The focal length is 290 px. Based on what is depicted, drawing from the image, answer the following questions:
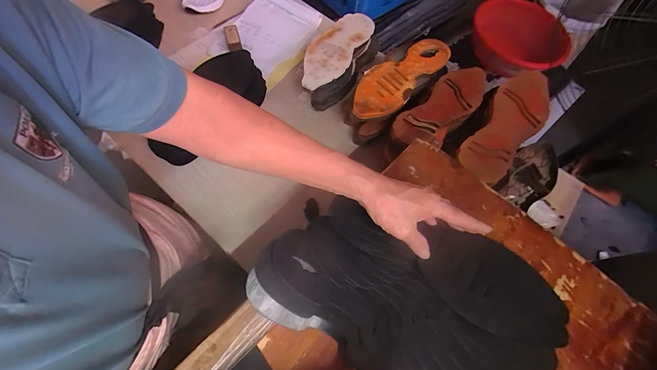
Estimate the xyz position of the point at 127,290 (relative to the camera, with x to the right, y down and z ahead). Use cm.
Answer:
(-19.9, 10.4, 28.2)

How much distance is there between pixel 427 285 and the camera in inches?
14.03

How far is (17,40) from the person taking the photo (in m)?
0.185

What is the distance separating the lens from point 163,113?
28.4 cm

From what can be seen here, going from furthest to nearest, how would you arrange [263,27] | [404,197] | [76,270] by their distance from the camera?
1. [263,27]
2. [404,197]
3. [76,270]

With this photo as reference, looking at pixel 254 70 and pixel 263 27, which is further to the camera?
pixel 263 27

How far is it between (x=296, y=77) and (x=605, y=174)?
5.747 ft

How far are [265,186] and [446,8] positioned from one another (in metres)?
1.263

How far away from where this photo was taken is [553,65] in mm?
1122

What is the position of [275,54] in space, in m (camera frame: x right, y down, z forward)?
(-0.150, -0.366, 0.804)

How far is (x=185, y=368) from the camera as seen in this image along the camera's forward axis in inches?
12.19

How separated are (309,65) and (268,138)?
0.376 meters

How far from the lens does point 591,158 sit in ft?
4.963

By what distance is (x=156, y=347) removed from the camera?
34.7 centimetres

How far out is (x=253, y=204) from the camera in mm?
609

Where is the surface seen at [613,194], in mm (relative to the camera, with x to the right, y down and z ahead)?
(1563, 53, 1563)

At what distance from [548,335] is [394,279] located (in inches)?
7.79

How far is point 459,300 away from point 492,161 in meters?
0.290

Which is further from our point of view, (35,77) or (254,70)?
(254,70)

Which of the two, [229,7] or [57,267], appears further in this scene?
[229,7]

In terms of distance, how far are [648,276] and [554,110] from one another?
1.013 m

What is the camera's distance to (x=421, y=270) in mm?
364

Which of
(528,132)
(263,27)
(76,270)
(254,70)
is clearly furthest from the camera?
(263,27)
